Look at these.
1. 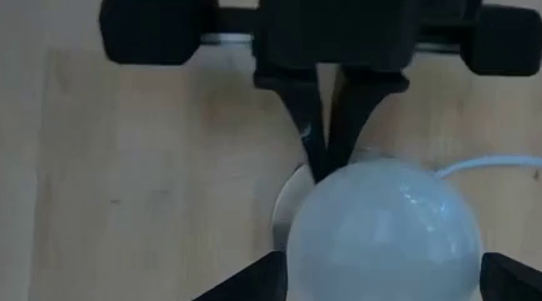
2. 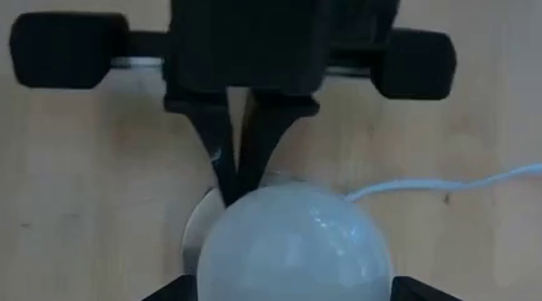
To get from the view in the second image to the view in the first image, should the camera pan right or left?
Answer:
left
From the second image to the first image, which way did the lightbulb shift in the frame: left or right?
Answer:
right
